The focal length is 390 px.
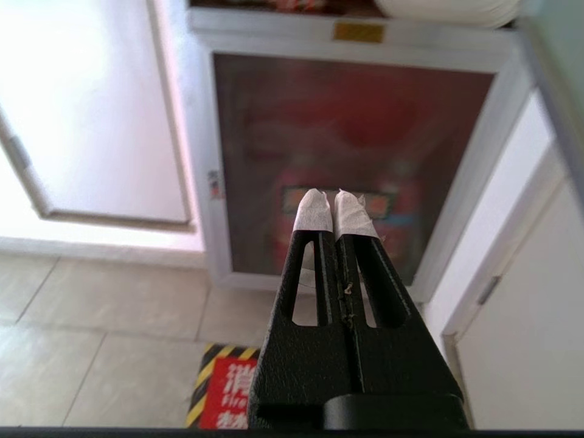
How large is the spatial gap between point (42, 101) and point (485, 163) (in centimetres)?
117.1

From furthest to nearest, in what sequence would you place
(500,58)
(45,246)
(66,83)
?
(45,246)
(66,83)
(500,58)

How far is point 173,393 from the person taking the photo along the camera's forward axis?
1153 mm

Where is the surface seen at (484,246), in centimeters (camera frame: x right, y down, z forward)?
(44.2, 6.2, 89.1)

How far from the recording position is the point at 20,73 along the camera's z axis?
1048mm

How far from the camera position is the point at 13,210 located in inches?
53.88

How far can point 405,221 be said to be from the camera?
3.325ft

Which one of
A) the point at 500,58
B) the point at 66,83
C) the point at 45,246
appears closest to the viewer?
the point at 500,58

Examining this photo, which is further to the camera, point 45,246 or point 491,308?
point 45,246

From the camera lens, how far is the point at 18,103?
1.11 metres

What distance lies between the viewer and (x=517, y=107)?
2.496 feet

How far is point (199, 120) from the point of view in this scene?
85.3cm

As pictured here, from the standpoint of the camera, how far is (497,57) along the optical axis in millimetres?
707

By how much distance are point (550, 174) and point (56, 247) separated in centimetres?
156.8

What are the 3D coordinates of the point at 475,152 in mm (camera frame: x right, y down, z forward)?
(400, -144, 848)

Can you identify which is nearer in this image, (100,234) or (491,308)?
(491,308)

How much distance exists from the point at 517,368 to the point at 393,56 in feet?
2.15

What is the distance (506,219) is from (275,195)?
0.52 metres

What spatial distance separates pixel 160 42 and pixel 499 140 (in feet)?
2.68

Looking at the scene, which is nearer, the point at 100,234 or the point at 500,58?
the point at 500,58

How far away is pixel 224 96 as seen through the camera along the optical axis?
813 mm

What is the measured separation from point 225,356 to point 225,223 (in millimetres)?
458

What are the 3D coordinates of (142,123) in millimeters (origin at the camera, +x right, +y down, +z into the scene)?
(-427, -273, 1124)
